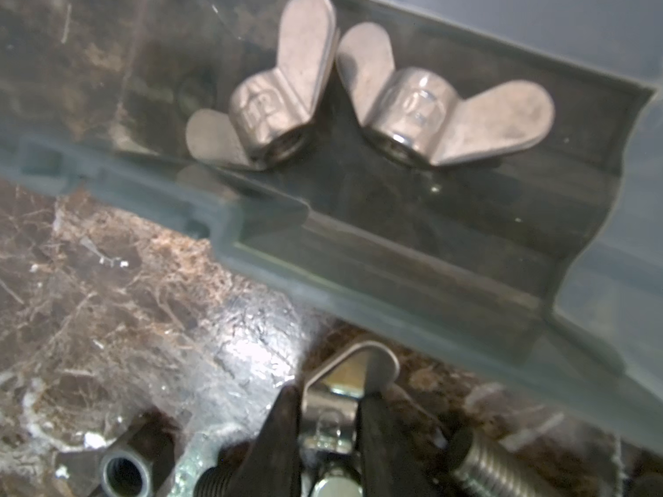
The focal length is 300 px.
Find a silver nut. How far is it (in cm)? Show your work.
Location: (246, 139)
Edge pixels: (218, 165), (336, 24)
Size in the image = √((336 - 218)² + (165 - 24)²) = 184 px
Physical size ≈ 4.8 cm
Distance from the camera = focal length · physical size / size in the image = 300 · 4.8 / 184 = 7.8 cm
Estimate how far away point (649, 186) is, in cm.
7.7
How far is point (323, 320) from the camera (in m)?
0.10
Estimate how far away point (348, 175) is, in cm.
8.9
